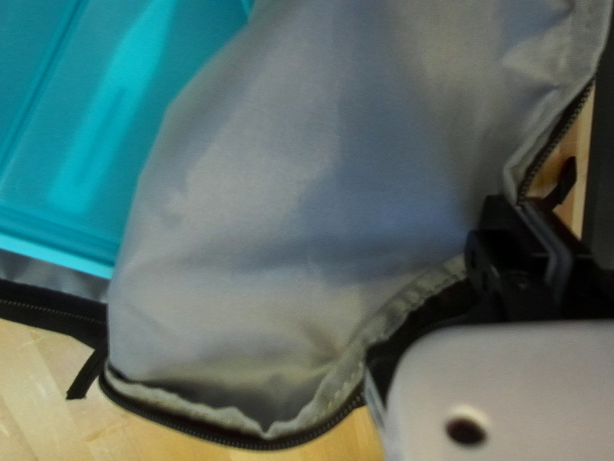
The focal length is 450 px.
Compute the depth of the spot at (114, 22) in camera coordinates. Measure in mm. 171 millimetres
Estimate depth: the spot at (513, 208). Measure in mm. 136 millimetres
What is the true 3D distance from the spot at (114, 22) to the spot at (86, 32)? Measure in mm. 10 millimetres
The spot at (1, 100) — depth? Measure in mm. 169 millimetres
